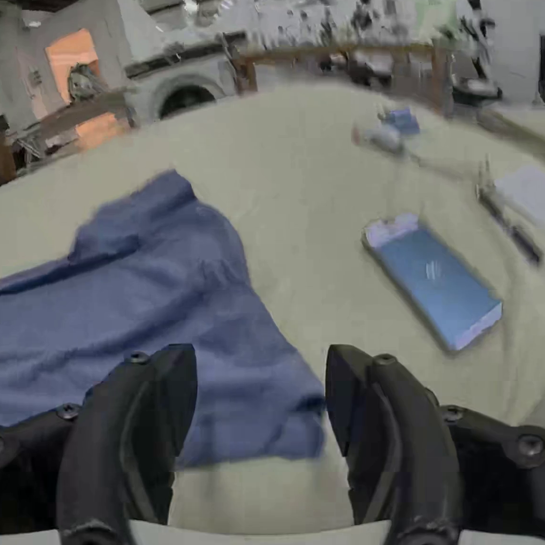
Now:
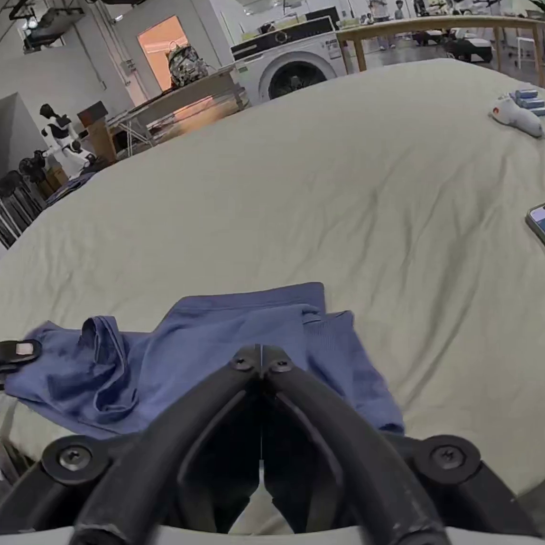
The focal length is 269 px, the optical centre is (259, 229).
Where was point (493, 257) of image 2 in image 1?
[320, 278]
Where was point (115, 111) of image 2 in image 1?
[15, 126]
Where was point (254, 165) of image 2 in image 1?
[117, 191]
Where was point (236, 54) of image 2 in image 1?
[130, 75]
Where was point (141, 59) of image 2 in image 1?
[47, 71]
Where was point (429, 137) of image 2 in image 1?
[284, 159]
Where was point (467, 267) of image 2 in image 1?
[288, 289]
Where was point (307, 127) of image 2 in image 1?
[175, 151]
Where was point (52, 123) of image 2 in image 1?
out of view
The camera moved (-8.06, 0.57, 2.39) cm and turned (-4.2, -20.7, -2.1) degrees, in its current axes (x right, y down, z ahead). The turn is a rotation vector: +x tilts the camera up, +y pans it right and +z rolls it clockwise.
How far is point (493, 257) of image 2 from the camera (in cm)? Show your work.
In image 1: (320, 278)
Lens distortion: too large to triangulate
Depth ≈ 19.2 cm
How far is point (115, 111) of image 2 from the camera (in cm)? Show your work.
In image 1: (15, 126)
Lens distortion: too large to triangulate
Depth ≈ 547.8 cm
